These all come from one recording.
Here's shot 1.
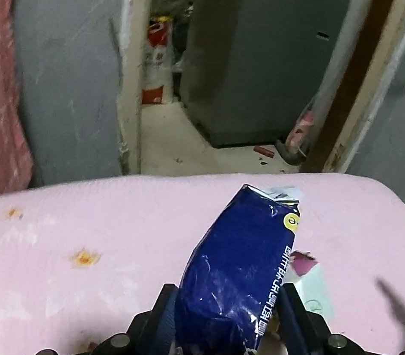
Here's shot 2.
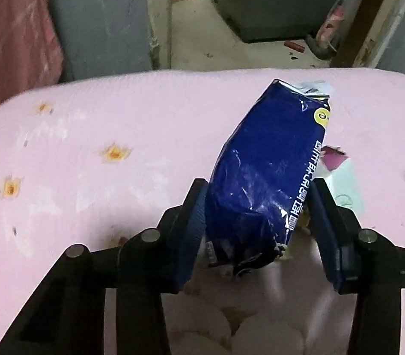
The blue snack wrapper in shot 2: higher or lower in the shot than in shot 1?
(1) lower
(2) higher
(2)

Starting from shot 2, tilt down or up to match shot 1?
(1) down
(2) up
(2)

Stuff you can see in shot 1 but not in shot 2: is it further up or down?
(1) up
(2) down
(1)

